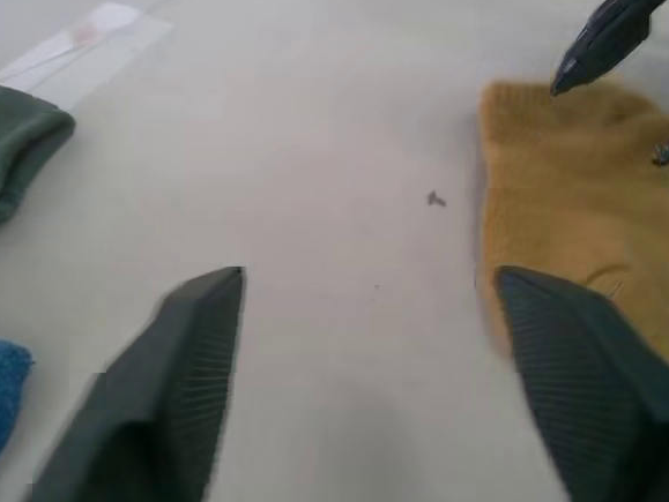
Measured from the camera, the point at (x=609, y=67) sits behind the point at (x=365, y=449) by 8.7 centimeters.
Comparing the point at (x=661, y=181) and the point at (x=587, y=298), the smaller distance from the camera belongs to the point at (x=587, y=298).
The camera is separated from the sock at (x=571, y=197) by 18.0 centimeters.
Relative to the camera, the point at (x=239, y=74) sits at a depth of 23.7 centimeters.
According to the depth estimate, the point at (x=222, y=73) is 23.8 centimeters from the camera.
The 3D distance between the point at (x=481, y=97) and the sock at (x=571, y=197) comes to 6.8 centimeters.
